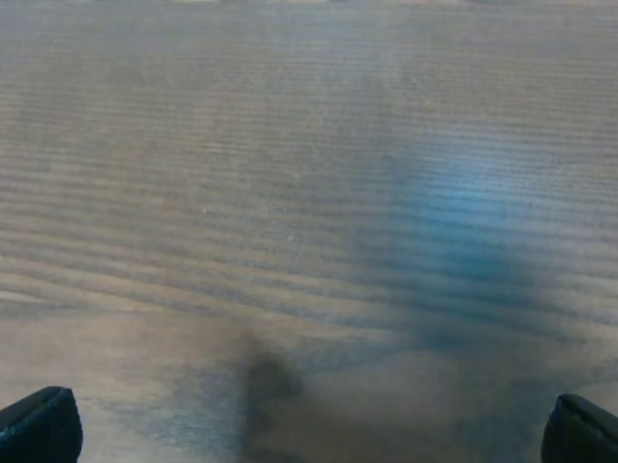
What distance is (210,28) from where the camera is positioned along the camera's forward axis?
0.890ft

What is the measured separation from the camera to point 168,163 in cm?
22.9

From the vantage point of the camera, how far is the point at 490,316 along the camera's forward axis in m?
0.184

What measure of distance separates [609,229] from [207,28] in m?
0.215

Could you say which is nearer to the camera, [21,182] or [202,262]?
[202,262]

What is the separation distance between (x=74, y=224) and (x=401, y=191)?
13.9cm

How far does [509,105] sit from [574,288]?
0.296 ft

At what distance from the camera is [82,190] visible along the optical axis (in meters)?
0.225

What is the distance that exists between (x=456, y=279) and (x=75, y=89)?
20.6 centimetres

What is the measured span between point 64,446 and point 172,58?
0.215 metres

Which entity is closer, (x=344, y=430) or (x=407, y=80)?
(x=344, y=430)

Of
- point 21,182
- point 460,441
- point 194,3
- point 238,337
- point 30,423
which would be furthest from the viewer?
point 194,3

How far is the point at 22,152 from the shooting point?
0.238m

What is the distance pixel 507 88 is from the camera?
237mm

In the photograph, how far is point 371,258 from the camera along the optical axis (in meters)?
0.199

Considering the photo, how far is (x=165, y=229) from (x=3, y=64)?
147mm

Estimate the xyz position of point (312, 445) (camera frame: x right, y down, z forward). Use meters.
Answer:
(0.001, 0.071, 0.167)

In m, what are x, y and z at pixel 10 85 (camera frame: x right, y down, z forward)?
(-0.155, -0.076, 0.262)

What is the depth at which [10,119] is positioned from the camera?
0.820ft

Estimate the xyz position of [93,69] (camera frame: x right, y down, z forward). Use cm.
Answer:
(-11.2, -8.4, 26.3)

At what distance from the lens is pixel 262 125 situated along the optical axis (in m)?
0.236

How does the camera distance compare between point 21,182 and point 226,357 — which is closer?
point 226,357

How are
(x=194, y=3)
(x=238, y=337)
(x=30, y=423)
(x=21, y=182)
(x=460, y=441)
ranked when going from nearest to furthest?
(x=30, y=423) → (x=460, y=441) → (x=238, y=337) → (x=21, y=182) → (x=194, y=3)
